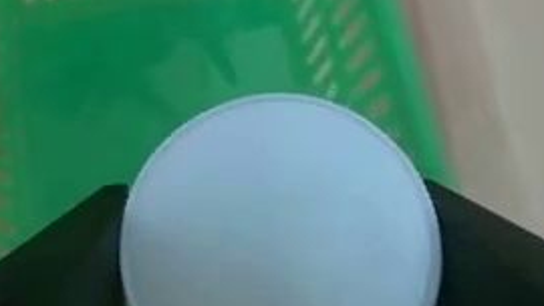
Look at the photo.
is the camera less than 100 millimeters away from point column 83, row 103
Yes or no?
no
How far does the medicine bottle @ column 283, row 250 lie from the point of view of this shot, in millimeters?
87 millimeters
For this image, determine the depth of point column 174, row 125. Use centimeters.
18.5 centimeters
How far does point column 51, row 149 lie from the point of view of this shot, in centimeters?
18.0 centimeters
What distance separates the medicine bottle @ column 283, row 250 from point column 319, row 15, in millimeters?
103 millimeters
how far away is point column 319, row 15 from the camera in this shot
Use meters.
0.177 meters
